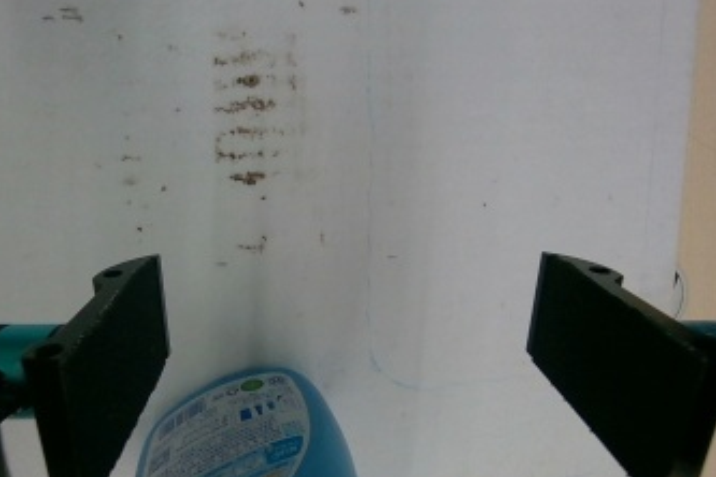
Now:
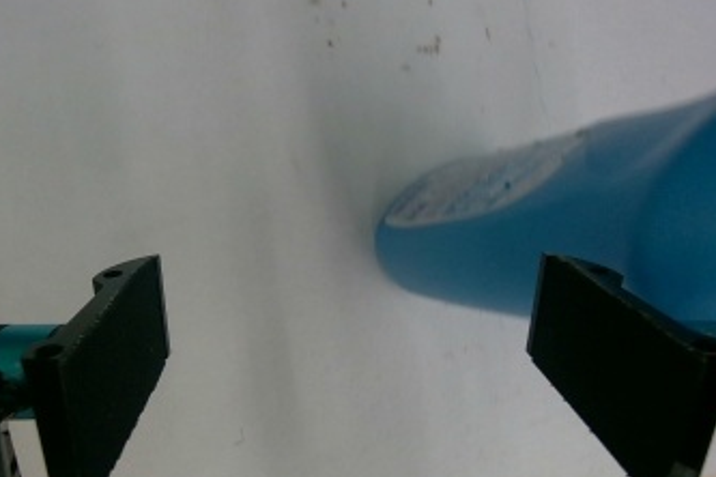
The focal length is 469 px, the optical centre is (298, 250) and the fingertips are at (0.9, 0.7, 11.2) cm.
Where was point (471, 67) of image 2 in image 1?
[298, 271]
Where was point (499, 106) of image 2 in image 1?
[320, 313]
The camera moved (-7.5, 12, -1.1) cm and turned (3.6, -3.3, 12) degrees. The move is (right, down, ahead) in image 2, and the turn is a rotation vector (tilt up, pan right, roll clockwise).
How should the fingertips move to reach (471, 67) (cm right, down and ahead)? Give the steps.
Match in image 1: (298, 271)
Lens distortion: small
Corrected for the turn = (298, 271) rotated by (-3.6, 3.3, -12) degrees = (332, 297)
Disparity in y = 297 - 67 = 230 px
Pixels from centre = 297 - 250 = 47 px
Depth = (focal length × move down - pixels from centre × move ahead) / disparity = (469 × 12 - 47 × (-1.1)) / 230 = (5628 - (-51.7)) / 230 = 5679.7 / 230 = 24.7 cm
Right of the camera = (x - centre x) × depth / focal length = (471 - 298) × 24.7 / 469 = 9.1 cm
Down from the camera = (y - centre y) × depth / focal length = (67 - 250) × 24.7 / 469 = -9.6 cm
From the fingertips = (right, down, depth) - fingertips = (9.1, -9.6, 24.7) - (0.9, 0.7, 11.2) = (8.2, -10.3, 13.5) cm
Between the fingers? no
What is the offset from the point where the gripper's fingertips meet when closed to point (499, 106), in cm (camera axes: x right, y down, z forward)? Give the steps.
Match in image 1: (320, 313)
Lens distortion: small
Corrected for the turn = (320, 313) rotated by (-3.6, 3.3, -12) degrees = (363, 335)
Disparity in y = 335 - 106 = 229 px
Pixels from centre = 335 - 250 = 85 px
Depth = (focal length × move down - pixels from centre × move ahead) / disparity = (469 × 12 - 85 × (-1.1)) / 229 = (5628 - (-93.5)) / 229 = 5721.5 / 229 = 25.0 cm
Right of the camera ≈ 10.8 cm
Down from the camera ≈ -7.8 cm
From the fingertips = (right, down, depth) - fingertips = (10.8, -7.8, 25.0) - (0.9, 0.7, 11.2) = (9.9, -8.5, 13.8) cm
Between the fingers? no
